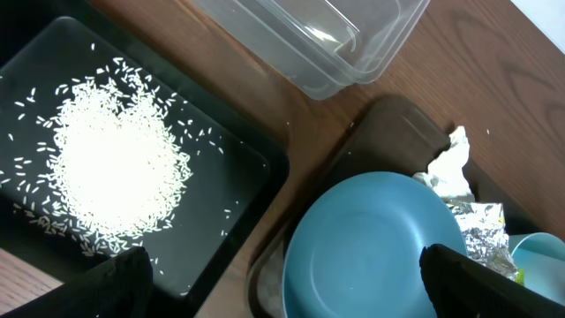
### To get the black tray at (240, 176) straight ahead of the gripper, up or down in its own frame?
down

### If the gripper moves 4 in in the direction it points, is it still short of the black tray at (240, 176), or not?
Yes.

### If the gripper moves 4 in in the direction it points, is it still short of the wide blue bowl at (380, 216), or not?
Yes.

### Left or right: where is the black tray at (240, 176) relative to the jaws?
left

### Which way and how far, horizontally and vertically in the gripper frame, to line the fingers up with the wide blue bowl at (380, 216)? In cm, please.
right by 10.8 and down by 12.8

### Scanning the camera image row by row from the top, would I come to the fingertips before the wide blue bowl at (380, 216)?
No.

